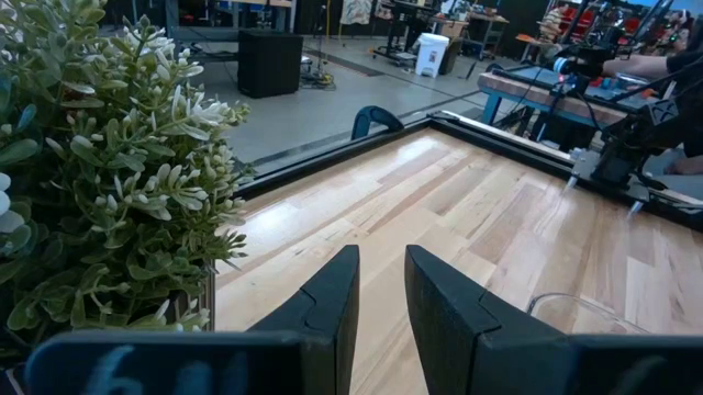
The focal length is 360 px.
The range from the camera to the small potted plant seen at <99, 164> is 0.4 ft.
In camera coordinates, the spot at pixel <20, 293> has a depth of 0.3 ft.
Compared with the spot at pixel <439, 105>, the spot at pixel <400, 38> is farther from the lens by 4.6 ft.
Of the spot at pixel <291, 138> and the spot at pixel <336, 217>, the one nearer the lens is the spot at pixel <336, 217>.
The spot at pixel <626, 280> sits 1.4 ft from the camera.
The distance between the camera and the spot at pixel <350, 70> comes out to 16.1 ft.
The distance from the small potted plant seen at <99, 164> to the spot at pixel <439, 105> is 14.5 ft.
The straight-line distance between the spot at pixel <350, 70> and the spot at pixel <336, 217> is 15.9 ft.
